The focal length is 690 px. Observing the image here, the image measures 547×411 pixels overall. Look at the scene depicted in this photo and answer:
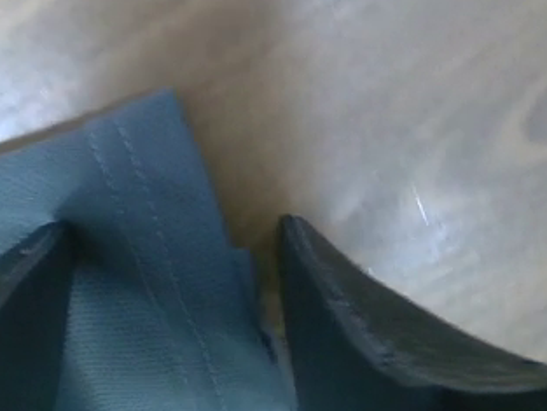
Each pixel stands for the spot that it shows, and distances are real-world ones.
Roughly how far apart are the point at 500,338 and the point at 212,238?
0.070 m

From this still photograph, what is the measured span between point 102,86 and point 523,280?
103 millimetres

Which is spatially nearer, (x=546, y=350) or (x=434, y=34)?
(x=434, y=34)

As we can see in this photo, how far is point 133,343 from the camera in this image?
155mm

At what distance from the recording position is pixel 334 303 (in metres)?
0.097

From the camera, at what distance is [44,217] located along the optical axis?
5.72 inches

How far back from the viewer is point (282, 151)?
15.0cm

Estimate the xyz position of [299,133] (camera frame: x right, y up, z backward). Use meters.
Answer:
(0.005, 0.016, -0.150)

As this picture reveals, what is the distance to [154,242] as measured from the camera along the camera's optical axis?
150mm

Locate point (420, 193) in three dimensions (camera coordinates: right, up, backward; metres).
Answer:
(0.032, 0.003, -0.156)

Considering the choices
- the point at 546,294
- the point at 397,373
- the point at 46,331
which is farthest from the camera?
the point at 546,294

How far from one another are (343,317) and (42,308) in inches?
2.08

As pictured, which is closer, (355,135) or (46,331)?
(46,331)

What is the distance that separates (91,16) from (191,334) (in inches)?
2.85

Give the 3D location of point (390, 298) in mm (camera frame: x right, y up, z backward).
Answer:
(16, -13, -102)

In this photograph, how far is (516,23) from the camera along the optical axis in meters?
0.148

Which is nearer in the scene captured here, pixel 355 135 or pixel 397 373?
pixel 397 373

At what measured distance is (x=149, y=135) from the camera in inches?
5.70

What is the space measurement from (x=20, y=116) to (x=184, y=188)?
0.127ft

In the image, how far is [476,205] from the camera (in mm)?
158

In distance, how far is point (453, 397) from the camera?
5.0 centimetres

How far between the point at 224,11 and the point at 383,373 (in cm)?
9.3

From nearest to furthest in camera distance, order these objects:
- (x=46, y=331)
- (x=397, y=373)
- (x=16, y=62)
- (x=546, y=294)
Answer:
(x=397, y=373) < (x=46, y=331) < (x=16, y=62) < (x=546, y=294)
